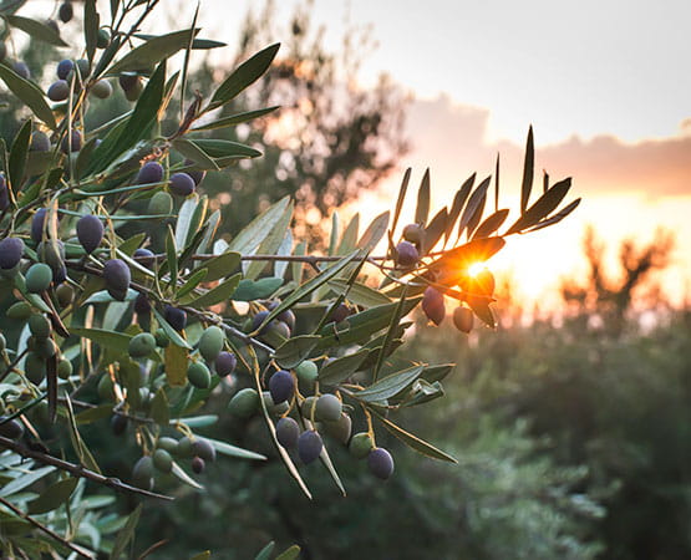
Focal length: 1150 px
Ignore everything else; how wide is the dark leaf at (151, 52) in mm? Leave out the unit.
14
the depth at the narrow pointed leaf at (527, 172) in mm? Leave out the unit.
607
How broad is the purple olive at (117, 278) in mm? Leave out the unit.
14
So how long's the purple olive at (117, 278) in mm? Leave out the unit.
21
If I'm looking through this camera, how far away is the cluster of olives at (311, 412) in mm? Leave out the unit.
604
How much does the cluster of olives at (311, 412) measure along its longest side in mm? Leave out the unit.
90
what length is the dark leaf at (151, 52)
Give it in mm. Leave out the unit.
56
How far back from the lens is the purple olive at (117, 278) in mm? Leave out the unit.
591
